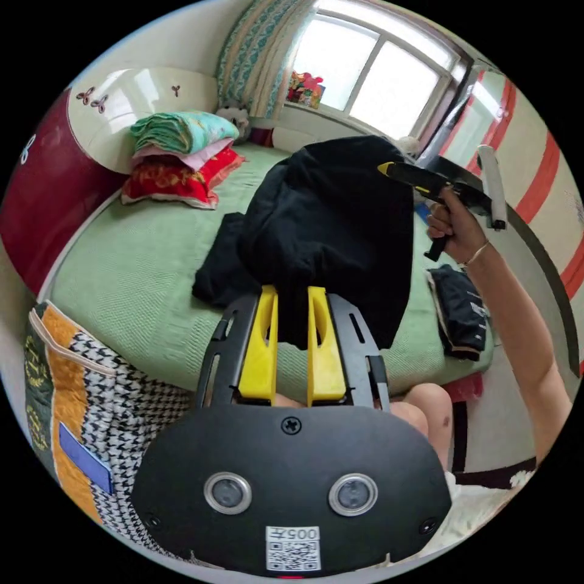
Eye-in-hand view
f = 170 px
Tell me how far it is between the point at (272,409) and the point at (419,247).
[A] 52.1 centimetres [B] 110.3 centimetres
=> [B] 110.3 centimetres
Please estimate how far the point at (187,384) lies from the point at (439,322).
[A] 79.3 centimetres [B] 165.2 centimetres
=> [A] 79.3 centimetres
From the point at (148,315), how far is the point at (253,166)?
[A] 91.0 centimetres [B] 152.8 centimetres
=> [A] 91.0 centimetres
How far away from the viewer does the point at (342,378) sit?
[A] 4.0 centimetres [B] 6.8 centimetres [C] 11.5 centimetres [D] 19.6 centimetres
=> [B] 6.8 centimetres
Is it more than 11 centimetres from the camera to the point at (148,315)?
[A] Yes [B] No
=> [A] Yes
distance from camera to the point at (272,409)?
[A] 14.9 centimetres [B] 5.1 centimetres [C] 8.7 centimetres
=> [B] 5.1 centimetres
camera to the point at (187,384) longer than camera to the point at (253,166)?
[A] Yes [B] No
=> [B] No
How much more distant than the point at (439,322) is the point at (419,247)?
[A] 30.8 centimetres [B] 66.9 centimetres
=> [A] 30.8 centimetres
